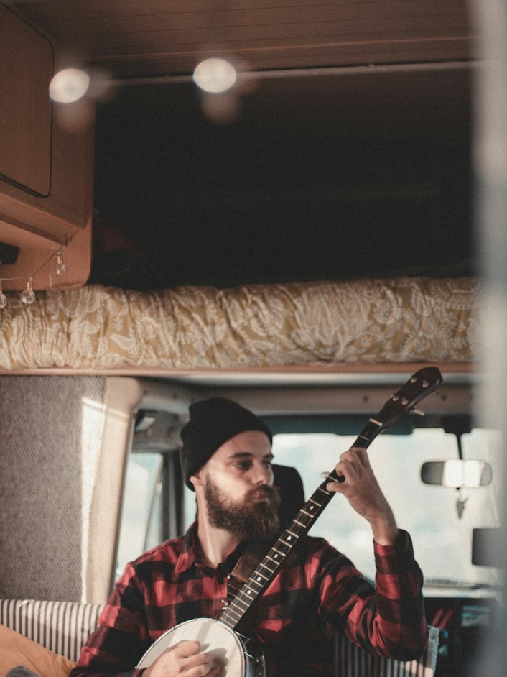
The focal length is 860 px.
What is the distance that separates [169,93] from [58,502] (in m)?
1.46

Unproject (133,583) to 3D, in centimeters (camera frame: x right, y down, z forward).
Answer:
(-33, 66, 231)

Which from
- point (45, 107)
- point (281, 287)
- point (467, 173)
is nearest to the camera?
point (45, 107)

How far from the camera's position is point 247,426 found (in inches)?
101

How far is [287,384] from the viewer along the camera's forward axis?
3.52m

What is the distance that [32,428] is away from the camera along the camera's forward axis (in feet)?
9.97

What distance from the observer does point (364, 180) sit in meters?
3.48

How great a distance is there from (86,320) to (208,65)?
0.90 meters

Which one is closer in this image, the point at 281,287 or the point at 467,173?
the point at 281,287

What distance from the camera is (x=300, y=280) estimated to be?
322 cm

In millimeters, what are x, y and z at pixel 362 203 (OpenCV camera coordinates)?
(422, -525, 3432)

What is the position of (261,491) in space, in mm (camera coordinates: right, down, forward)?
(24, 440, 2476)

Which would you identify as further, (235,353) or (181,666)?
(235,353)

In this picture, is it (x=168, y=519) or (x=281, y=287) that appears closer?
(x=281, y=287)

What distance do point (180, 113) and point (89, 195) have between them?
66 cm

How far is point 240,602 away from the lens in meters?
2.11

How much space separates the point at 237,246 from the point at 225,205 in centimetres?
19

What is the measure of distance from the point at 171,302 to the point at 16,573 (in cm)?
110

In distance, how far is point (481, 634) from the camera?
85 cm

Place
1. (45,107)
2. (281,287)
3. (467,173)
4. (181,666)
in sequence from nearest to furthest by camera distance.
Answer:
(181,666)
(45,107)
(281,287)
(467,173)

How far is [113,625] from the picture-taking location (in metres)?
2.24

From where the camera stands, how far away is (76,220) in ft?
8.66

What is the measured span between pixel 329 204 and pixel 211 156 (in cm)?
54
